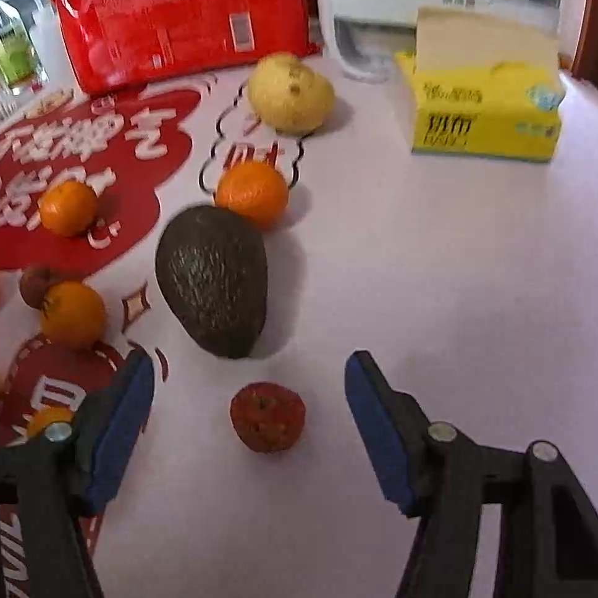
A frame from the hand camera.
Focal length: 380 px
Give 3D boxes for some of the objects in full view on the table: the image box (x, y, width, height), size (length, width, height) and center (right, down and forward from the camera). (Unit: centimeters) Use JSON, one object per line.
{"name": "brown round fruit", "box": [230, 382, 76, 71], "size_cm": [3.1, 2.8, 2.6], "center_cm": [-1.2, 5.4, 16.0]}
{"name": "dark green avocado", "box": [155, 205, 112, 154], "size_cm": [5.9, 5.7, 5.1], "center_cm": [-4.1, -0.4, 18.2]}
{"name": "orange fruit", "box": [40, 281, 66, 69], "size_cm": [3.5, 3.1, 3.4], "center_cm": [-12.1, 1.5, 18.4]}

